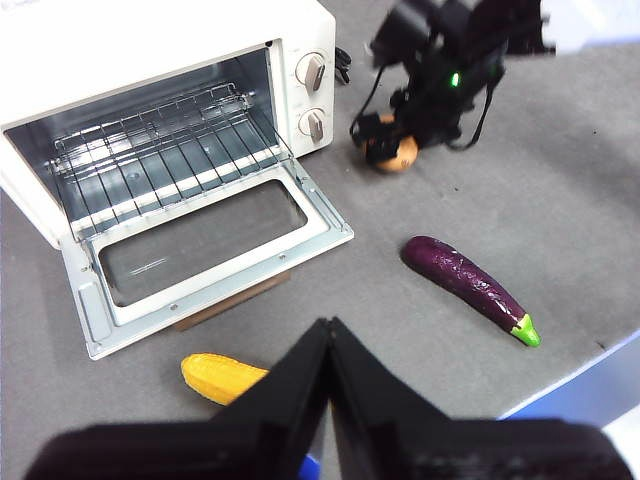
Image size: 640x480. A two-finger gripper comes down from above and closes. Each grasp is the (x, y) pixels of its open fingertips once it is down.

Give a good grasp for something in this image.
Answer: [[446, 306], [483, 265]]

